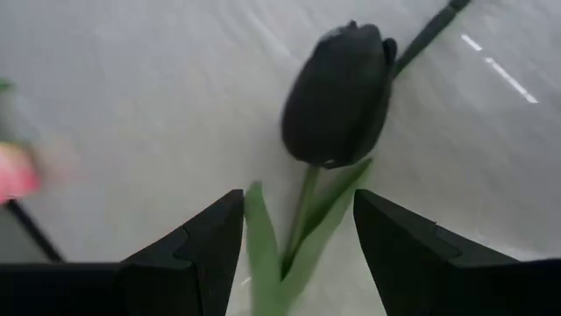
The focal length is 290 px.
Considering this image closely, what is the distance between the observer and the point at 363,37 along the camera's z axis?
0.083m

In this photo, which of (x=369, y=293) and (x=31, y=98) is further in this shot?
(x=31, y=98)

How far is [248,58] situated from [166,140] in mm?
67

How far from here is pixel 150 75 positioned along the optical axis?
150 mm

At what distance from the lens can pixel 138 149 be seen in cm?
16.7

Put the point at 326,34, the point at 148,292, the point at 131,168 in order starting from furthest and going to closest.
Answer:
the point at 131,168 → the point at 326,34 → the point at 148,292

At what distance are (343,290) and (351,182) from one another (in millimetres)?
57

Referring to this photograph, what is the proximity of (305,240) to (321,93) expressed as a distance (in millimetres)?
77

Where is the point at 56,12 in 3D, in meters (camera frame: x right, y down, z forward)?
(-0.129, -0.082, 0.164)

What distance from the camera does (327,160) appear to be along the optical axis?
0.092 m

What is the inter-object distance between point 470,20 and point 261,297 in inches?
6.17

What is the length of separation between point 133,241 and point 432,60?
0.655 ft

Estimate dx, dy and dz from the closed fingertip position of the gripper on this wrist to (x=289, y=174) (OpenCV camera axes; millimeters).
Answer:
(-6, -9, 26)

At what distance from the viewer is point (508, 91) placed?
0.097 metres

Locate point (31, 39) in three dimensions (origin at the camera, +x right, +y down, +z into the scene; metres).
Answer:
(-0.155, -0.072, 0.177)

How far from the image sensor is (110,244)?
20.1cm

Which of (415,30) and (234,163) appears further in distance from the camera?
(234,163)

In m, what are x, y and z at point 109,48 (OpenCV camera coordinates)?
(-0.094, -0.058, 0.156)

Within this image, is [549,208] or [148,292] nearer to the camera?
[148,292]

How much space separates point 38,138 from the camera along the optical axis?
0.658 ft

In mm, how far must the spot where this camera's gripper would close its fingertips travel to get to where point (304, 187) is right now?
20

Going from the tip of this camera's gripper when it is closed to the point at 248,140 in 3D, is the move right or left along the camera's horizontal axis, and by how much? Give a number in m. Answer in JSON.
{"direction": "left", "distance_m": 0.025}

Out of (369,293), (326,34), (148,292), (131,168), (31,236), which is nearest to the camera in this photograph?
(148,292)

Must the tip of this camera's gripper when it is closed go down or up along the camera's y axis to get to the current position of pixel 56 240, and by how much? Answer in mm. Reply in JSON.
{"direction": "down", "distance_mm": 51}

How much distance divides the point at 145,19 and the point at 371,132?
0.126 m

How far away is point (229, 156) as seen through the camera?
0.145m

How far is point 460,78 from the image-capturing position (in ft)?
0.331
